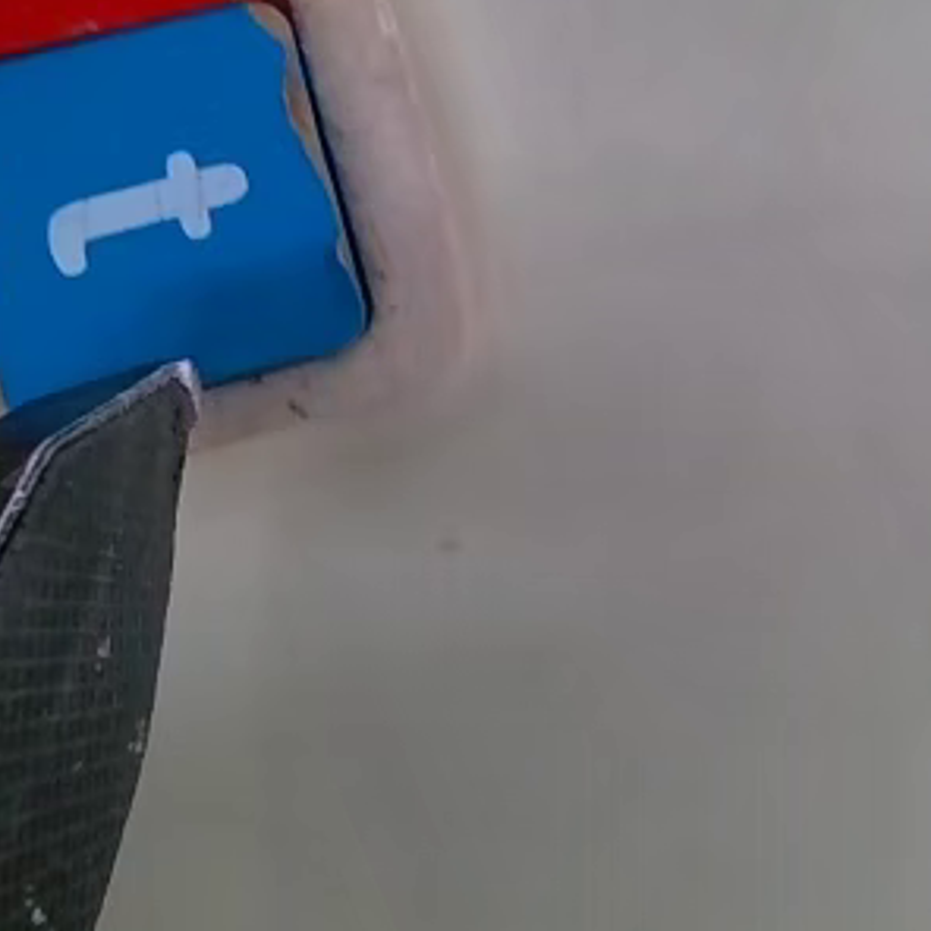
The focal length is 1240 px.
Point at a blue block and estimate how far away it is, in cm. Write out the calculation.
Position in the image: (136, 171)
Endpoints: (107, 39), (185, 356)
Apparent size = √((185 - 107)² + (356 - 39)²) = 326 px
Actual size ≈ 2.7 cm
Distance = focal length × actual size / apparent size = 1240 × 2.7 / 326 = 10.3 cm
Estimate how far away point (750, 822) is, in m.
0.109
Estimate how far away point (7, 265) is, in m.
0.100
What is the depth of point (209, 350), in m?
0.102
